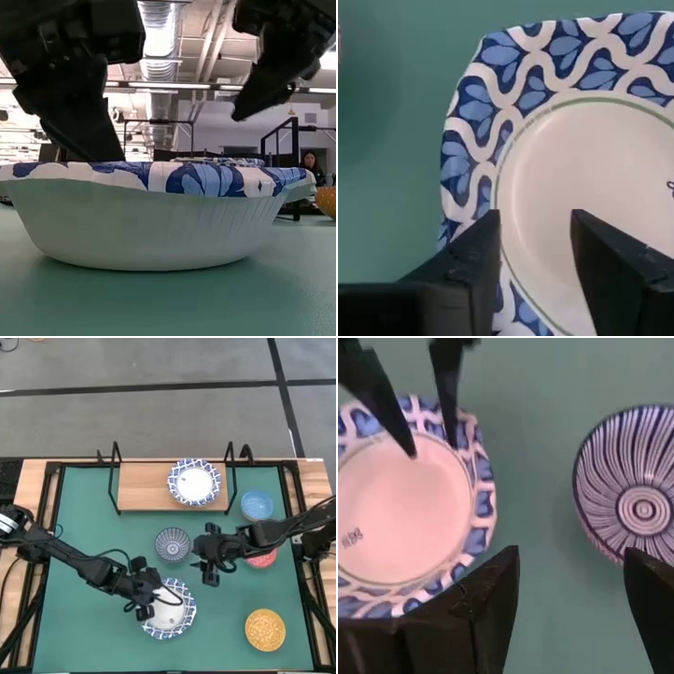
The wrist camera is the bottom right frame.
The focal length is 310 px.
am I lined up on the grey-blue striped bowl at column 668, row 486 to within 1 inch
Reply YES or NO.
NO

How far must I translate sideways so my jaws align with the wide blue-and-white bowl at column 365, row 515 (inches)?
6.4 inches left

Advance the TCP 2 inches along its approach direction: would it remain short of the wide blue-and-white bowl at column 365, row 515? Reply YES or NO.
YES

